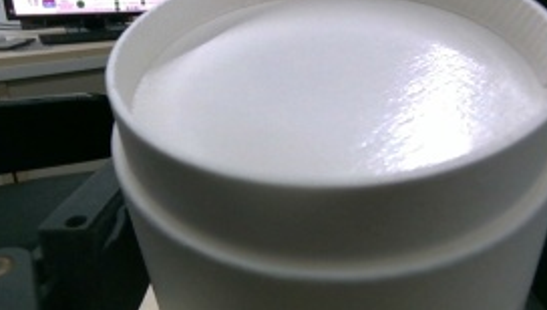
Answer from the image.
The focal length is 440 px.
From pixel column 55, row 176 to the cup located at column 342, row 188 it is 1395 mm.
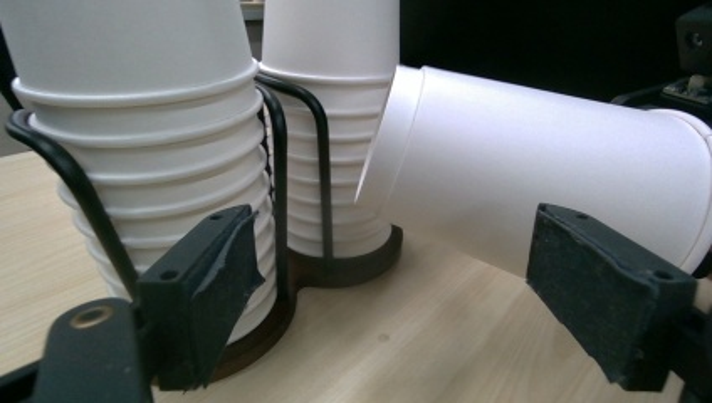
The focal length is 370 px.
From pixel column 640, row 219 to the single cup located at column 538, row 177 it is 39 mm.
